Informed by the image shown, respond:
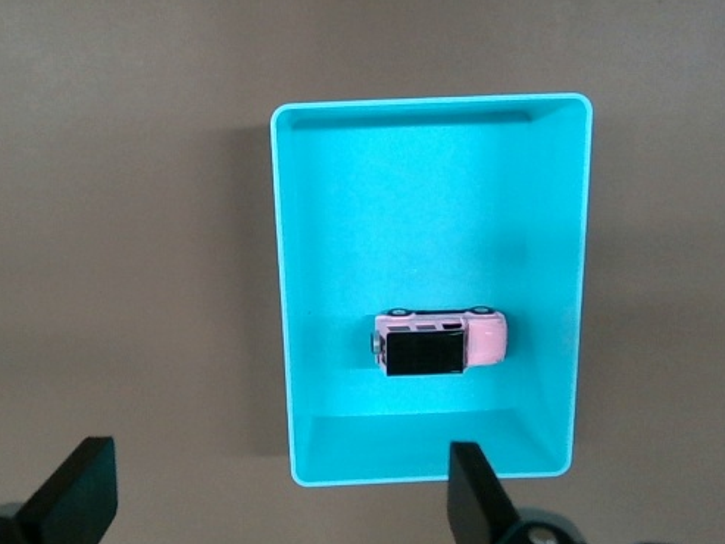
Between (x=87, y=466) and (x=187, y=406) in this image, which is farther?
(x=187, y=406)

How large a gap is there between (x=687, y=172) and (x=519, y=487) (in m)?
0.355

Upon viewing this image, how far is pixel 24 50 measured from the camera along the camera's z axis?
1.571 ft

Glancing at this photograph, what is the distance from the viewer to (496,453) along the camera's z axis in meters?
0.521

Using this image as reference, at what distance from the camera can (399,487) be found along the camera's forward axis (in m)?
0.610

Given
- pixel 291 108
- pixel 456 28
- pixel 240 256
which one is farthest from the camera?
pixel 240 256

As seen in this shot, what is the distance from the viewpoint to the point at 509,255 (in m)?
0.546

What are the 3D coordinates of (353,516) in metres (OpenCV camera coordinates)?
(-0.010, 0.260, 0.616)

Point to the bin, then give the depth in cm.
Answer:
(287,275), 46.6 cm

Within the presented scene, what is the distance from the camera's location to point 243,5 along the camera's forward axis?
1.584 ft

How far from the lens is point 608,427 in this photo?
60.5 centimetres

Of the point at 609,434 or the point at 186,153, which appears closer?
the point at 186,153

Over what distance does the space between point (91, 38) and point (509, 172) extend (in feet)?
1.297

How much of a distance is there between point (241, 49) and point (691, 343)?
20.43 inches

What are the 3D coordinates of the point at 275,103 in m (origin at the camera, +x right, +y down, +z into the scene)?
(-0.079, -0.153, 0.506)

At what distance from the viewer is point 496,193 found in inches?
21.00

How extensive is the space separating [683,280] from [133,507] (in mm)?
606

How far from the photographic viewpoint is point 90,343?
550 mm
